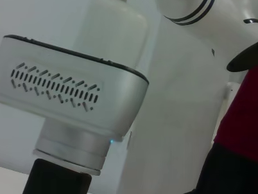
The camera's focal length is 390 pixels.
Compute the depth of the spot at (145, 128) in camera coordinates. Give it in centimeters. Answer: Depth: 191 centimeters.
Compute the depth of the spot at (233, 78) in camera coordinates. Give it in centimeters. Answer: Depth: 192 centimeters.
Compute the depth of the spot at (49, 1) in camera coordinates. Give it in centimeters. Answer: Depth: 92 centimeters.
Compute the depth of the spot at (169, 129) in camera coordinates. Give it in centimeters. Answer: Depth: 192 centimeters.
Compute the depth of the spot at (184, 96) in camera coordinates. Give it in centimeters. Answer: Depth: 189 centimeters.
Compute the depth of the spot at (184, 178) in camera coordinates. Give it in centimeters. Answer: Depth: 196 centimeters.
